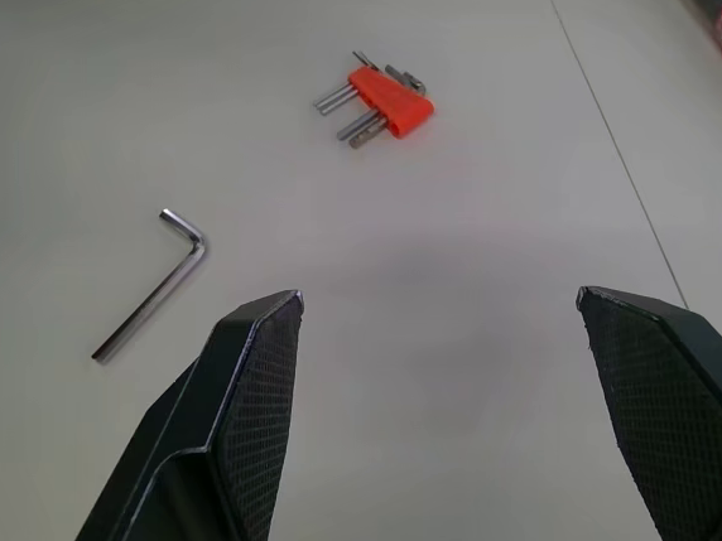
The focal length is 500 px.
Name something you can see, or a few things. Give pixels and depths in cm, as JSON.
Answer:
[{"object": "key", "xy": [150, 299], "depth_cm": 21.7}, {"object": "holder", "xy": [391, 100], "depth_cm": 27.9}]

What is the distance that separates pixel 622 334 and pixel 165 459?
0.07 metres

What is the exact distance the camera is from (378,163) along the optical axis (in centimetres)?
27.7

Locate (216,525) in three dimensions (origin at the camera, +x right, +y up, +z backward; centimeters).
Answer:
(-1.8, -3.3, -6.3)

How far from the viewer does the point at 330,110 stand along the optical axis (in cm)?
28.6

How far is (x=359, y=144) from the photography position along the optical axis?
10.91 inches

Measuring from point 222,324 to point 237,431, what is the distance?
0.02 meters

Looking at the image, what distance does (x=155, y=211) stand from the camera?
0.24 meters

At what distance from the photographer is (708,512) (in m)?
0.06

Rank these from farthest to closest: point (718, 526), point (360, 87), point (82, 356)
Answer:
1. point (360, 87)
2. point (82, 356)
3. point (718, 526)

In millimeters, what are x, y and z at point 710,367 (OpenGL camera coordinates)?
(46, -13, -64)

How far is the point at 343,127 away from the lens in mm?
282

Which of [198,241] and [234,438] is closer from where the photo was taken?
[234,438]

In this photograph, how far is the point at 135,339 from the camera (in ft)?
0.69

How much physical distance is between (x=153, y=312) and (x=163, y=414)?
166mm

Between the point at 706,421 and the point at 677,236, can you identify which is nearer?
the point at 706,421

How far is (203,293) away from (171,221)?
3.9 cm

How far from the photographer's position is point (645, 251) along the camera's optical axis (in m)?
0.27
